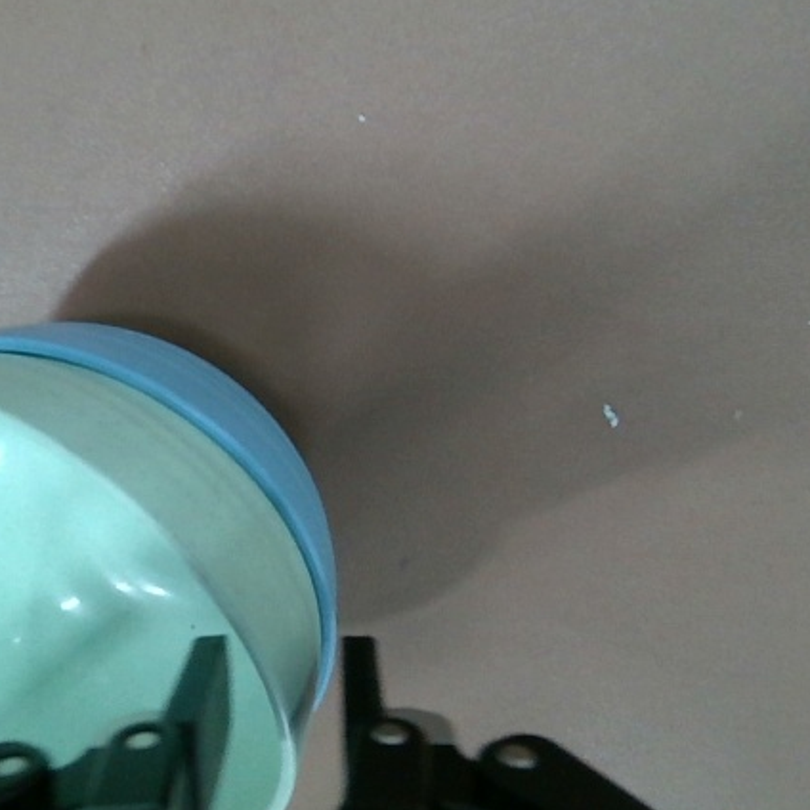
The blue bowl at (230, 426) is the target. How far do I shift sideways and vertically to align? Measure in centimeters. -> left: 1.1 and up: 5.6
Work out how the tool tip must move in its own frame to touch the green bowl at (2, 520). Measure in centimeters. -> left: 8.4, up: 2.1 and forward: 5.2
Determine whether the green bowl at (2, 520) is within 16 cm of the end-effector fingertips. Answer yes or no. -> Yes
